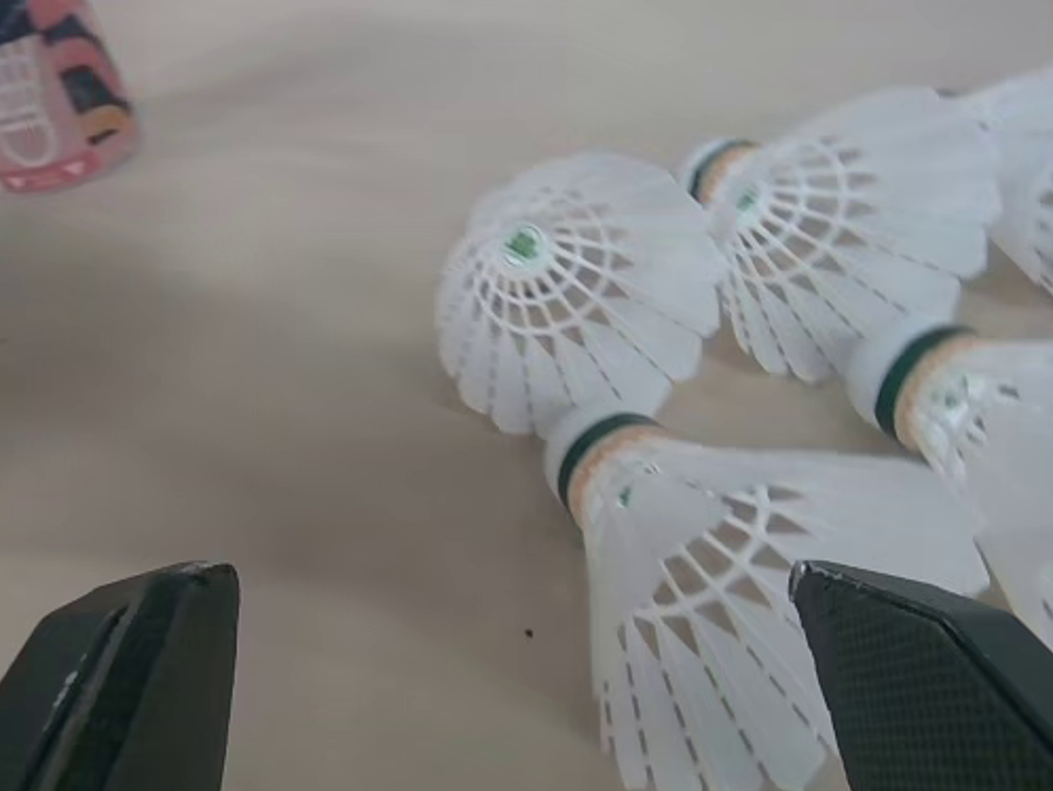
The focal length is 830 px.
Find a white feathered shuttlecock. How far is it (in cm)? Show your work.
Position in the image: (846, 223)
Edge pixels: (730, 273), (997, 186)
Span in pixels = sqrt((997 - 730)^2 + (273 - 186)^2) = 281 px
Real span: about 6.1 cm
Distance = focal length * real span / span in pixels = 830 * 6.1 / 281 = 18.0 cm
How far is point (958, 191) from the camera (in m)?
0.182
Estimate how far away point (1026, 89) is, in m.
0.192
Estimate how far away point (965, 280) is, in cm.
20.0
